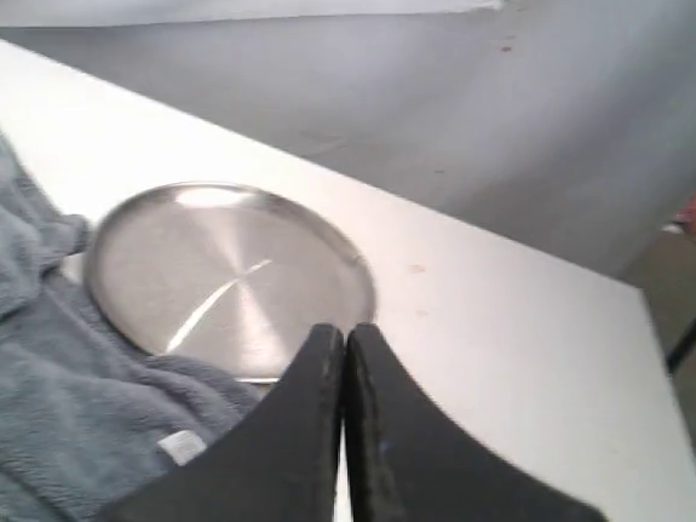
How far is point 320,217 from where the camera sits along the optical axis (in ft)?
2.099

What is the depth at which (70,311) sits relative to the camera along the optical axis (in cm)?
46.1

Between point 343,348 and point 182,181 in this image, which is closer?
point 343,348

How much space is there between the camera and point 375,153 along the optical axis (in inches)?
41.58

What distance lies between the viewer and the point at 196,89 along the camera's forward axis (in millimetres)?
1019

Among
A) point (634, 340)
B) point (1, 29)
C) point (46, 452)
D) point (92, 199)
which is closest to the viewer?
point (46, 452)

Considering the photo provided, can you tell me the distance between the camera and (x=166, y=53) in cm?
98.4

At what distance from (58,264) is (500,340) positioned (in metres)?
0.413

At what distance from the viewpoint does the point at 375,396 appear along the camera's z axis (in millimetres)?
88

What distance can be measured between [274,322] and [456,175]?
0.623 metres

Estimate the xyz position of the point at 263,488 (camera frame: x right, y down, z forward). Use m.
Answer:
(-0.009, 0.023, 0.061)

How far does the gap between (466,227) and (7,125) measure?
1.747ft

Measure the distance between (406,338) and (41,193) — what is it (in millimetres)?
365

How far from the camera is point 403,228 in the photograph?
706mm

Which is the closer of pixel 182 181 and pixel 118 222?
pixel 118 222

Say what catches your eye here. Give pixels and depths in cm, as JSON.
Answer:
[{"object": "plate", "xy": [223, 274], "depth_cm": 55.4}, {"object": "towel", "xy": [34, 366], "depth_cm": 39.9}]

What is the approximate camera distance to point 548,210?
1.062 m

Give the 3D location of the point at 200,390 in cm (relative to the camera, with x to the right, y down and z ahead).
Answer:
(-10.0, 8.8, 40.9)
